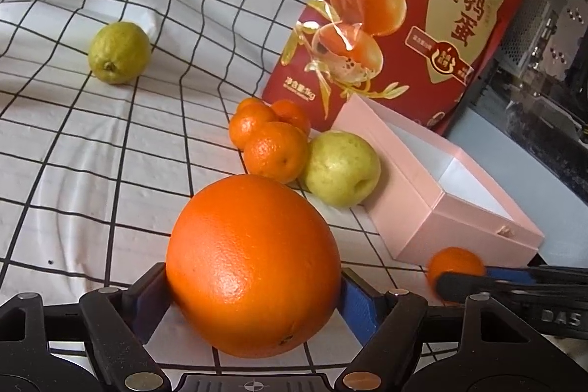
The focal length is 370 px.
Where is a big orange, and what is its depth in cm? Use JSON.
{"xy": [254, 267], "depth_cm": 11.3}
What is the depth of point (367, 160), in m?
0.268
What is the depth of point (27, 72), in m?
0.273
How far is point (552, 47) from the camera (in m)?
0.340
